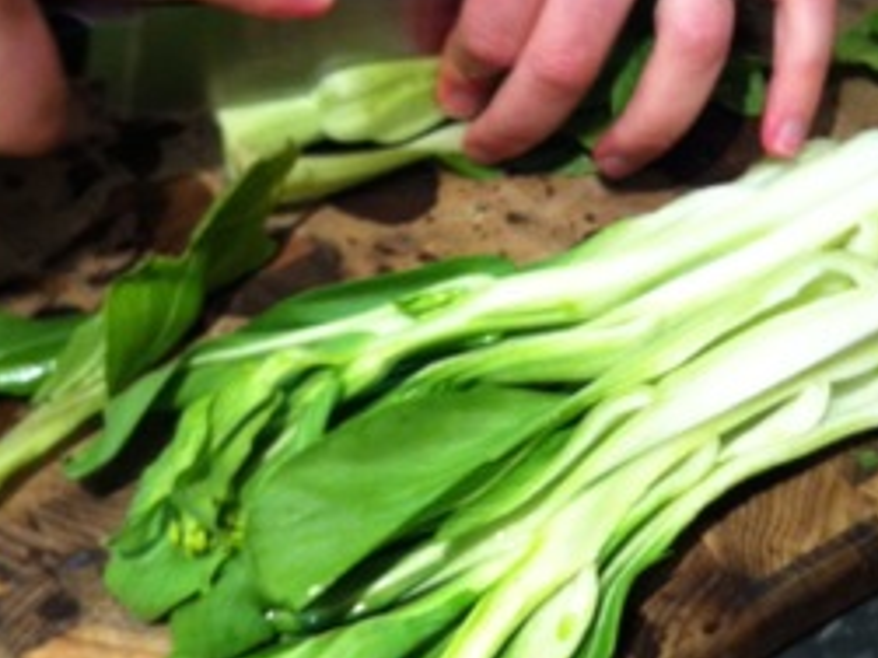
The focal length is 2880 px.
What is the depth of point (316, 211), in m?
1.061
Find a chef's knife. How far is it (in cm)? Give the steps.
Position in the image: (239, 43)
Endpoints: (68, 61), (452, 22)
Span in the image = sqrt((452 - 68)**2 + (61 - 22)**2) = 386 px
Real span ~ 13.8 cm
Depth = focal length * real span / span in the image = 2880 * 13.8 / 386 = 103.0 cm
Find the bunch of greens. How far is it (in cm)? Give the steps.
Position in the image: (418, 131)
Endpoints: (222, 145), (760, 82)
Span in the image = sqrt((760 - 222)**2 + (145 - 82)**2) = 542 px
Real span ~ 19.8 cm
Depth = focal length * real span / span in the image = 2880 * 19.8 / 542 = 105.2 cm
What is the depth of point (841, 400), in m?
0.977
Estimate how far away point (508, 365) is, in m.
0.953
